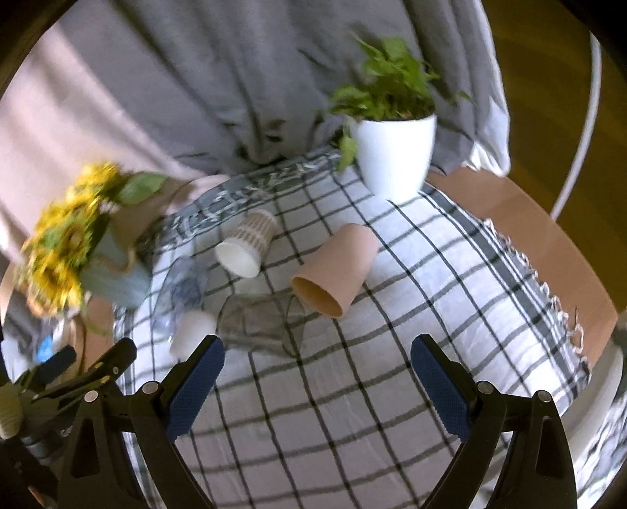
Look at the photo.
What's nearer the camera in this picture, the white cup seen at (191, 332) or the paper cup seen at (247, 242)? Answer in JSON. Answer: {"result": "white cup"}
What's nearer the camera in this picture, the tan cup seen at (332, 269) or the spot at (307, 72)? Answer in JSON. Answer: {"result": "tan cup seen at (332, 269)"}
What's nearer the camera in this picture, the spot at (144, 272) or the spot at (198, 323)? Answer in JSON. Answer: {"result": "spot at (198, 323)"}
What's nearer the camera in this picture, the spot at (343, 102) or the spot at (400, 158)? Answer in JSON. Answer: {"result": "spot at (343, 102)"}
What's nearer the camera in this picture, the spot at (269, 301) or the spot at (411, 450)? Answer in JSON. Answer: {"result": "spot at (411, 450)"}
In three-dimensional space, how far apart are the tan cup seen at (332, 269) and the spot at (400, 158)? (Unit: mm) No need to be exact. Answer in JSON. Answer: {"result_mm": 196}
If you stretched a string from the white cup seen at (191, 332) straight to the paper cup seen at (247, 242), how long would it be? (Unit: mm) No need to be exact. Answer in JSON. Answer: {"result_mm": 140}
